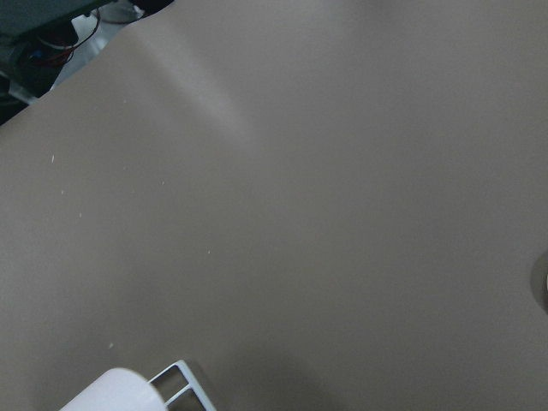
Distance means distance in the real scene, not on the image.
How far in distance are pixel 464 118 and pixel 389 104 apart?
2.88 inches

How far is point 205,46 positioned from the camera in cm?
44.7

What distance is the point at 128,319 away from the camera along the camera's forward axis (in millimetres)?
409

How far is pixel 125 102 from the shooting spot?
45.2 centimetres

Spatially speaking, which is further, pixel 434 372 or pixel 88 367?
pixel 88 367

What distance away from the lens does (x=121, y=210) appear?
16.94 inches

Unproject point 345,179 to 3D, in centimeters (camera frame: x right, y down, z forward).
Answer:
(7.1, -2.8, 39.8)

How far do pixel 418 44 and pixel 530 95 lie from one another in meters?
0.119

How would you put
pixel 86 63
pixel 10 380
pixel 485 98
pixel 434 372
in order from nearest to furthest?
pixel 434 372 → pixel 485 98 → pixel 10 380 → pixel 86 63

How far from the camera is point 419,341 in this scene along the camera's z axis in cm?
36.4

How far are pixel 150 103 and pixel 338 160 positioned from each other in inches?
8.66

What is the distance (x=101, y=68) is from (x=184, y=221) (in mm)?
213

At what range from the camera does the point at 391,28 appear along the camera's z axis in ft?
1.364

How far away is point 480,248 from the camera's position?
14.49 inches

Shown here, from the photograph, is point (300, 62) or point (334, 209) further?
point (300, 62)

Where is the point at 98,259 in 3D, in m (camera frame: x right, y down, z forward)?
(-0.187, 0.055, 0.425)

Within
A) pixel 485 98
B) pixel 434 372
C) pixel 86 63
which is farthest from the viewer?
pixel 86 63

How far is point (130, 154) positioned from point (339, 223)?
0.786ft

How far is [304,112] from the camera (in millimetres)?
416

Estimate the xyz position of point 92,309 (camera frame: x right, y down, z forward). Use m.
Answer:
(-0.190, 0.106, 0.417)

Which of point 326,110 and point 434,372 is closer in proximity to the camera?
point 434,372

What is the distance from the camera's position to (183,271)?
40.9 cm

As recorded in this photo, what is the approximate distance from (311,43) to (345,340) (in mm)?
307
